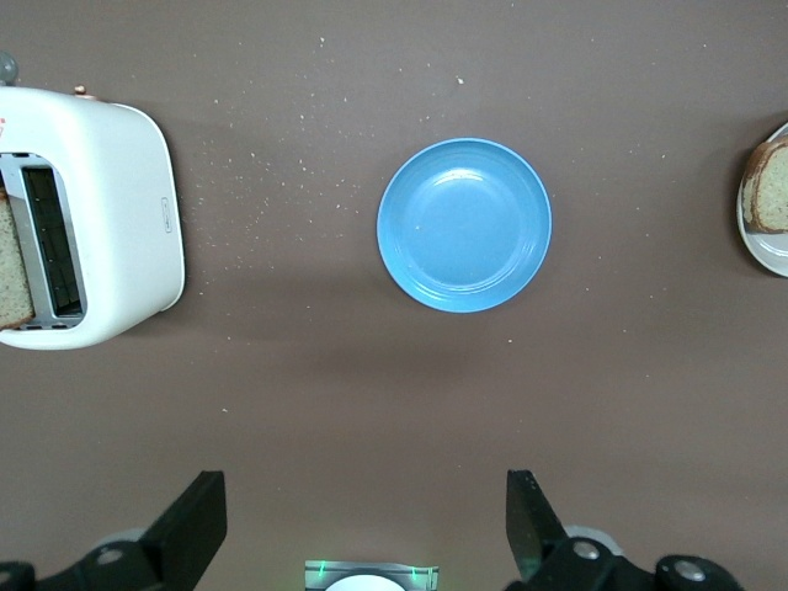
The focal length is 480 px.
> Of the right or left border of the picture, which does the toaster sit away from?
right
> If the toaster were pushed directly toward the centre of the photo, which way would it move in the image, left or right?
right
